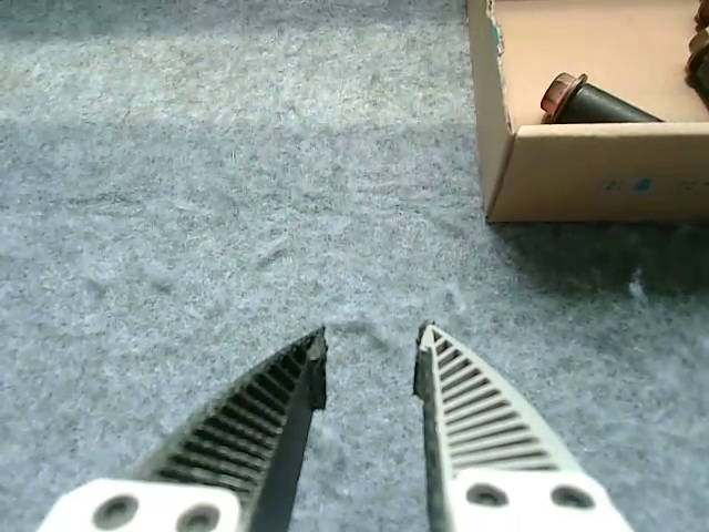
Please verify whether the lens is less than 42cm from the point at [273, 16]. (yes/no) yes
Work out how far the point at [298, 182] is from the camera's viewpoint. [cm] about 21cm
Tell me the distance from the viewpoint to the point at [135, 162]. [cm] about 22cm
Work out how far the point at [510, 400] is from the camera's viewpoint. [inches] about 4in
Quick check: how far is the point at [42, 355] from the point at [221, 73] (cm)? about 15cm
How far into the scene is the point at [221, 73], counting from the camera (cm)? about 24cm
